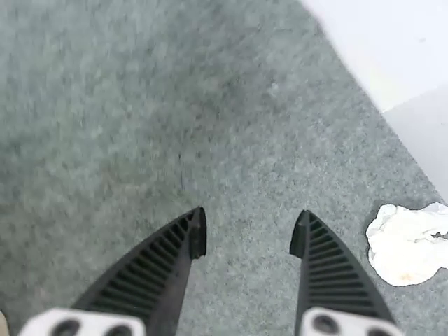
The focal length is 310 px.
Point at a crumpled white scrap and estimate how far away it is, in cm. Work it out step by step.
Position in the image: (409, 241)
Endpoints: (406, 208), (409, 284)
Size in pixels = √((409 - 406)² + (284 - 208)²) = 76 px
Real size ≈ 6.3 cm
Distance = focal length × real size / size in pixels = 310 × 6.3 / 76 = 25.7 cm
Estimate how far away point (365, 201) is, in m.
0.277
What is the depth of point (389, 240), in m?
0.264
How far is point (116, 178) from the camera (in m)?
0.233
